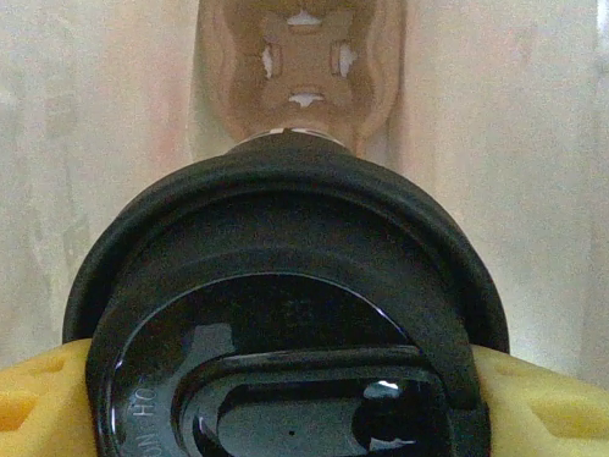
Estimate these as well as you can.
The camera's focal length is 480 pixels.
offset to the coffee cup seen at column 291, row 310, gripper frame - 1 mm to the right / 24 mm up / 10 mm back
